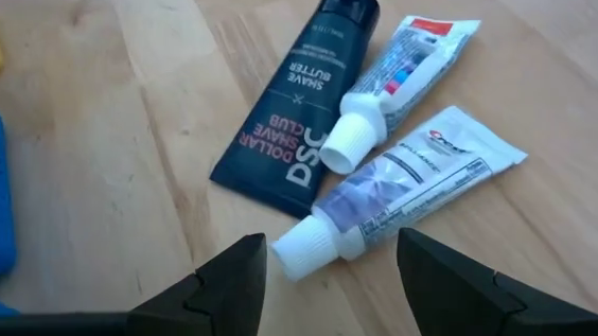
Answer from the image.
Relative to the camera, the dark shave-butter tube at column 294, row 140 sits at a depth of 14.1cm.
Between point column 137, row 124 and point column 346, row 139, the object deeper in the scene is point column 137, row 124.
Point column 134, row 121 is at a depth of 17.0cm.
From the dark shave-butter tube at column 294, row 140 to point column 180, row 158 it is 5.4cm.
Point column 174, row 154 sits 15.7cm from the camera.
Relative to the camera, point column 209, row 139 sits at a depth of 15.9cm.
